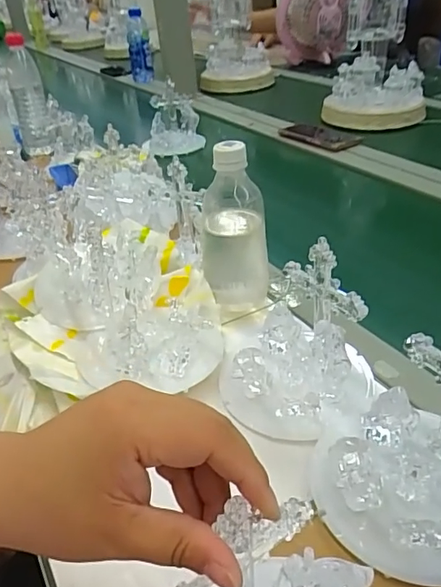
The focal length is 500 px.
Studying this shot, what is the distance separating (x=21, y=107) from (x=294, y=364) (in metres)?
0.88

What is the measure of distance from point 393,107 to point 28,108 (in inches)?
29.71

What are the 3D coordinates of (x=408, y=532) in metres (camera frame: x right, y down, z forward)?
(0.117, 0.149, 0.317)

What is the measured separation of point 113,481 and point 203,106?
1.29 m

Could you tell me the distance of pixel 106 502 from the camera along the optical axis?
19.8cm

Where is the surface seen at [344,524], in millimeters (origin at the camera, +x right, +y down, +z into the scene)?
(80, 150, 329)

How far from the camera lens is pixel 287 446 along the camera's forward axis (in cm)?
39.4

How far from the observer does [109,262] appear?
1.492ft

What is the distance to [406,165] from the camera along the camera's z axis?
2.852 ft

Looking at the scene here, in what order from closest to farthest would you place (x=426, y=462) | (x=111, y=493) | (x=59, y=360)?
(x=111, y=493), (x=426, y=462), (x=59, y=360)

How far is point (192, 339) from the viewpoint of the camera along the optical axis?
44.9 cm

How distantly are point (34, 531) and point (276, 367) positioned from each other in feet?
0.88

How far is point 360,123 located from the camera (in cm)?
105.3

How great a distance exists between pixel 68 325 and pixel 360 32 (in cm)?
91.7

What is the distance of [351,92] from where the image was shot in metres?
1.04

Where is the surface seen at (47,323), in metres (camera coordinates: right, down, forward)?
(-0.172, 0.030, 0.495)

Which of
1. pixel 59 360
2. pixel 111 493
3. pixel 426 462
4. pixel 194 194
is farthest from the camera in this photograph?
pixel 194 194

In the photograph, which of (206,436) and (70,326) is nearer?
(206,436)

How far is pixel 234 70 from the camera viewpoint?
4.785 feet

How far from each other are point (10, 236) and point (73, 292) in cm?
23.3

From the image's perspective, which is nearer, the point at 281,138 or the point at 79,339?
the point at 79,339

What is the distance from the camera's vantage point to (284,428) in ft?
1.32

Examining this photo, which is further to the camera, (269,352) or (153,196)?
(153,196)
